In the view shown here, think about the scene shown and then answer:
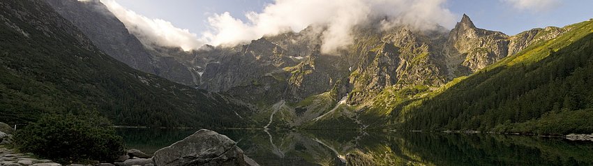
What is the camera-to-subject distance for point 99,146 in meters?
24.0

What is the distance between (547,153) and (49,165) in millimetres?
66463

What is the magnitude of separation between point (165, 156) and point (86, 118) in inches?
376

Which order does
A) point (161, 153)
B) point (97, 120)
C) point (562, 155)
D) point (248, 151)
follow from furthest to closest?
1. point (248, 151)
2. point (562, 155)
3. point (97, 120)
4. point (161, 153)

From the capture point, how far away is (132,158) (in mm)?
29375

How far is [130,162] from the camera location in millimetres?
26016

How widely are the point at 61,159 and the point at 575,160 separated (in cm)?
5862

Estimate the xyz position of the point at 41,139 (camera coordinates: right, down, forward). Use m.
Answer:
(-16.26, 3.63, 20.48)

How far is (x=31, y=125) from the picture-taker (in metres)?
23.0

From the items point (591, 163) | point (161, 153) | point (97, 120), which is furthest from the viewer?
point (591, 163)

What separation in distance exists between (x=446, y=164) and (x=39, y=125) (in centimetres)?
4576

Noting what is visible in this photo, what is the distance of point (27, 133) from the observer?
22.5 metres

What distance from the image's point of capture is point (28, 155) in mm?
20703

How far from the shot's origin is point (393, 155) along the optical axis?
60.8m

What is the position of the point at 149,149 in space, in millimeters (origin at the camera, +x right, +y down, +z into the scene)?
(-28016, 12710, 61281)

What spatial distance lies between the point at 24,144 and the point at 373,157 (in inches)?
2030

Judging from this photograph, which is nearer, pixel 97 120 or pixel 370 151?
pixel 97 120

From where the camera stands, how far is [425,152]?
65688 millimetres

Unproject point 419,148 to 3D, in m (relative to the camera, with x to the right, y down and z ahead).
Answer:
(30.14, 15.97, 78.62)

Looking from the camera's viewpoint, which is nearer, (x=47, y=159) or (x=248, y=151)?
(x=47, y=159)

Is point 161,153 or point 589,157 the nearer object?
point 161,153

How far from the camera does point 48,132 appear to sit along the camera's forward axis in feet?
68.1

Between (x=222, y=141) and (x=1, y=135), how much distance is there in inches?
808
